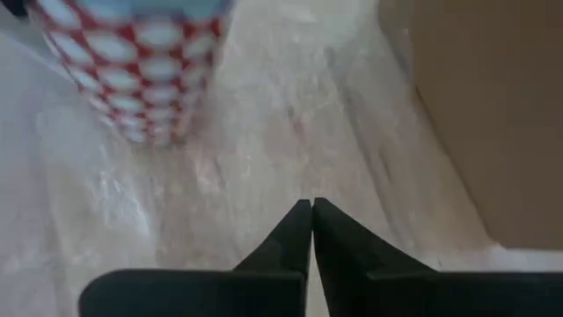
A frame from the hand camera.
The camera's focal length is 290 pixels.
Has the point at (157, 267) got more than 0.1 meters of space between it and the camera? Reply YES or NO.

YES

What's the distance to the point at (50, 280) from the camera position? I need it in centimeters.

16.5 centimeters

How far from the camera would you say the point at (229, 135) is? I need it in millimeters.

219 millimeters

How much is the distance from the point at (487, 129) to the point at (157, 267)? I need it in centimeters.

25.8 centimeters

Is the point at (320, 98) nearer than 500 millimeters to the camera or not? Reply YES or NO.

YES

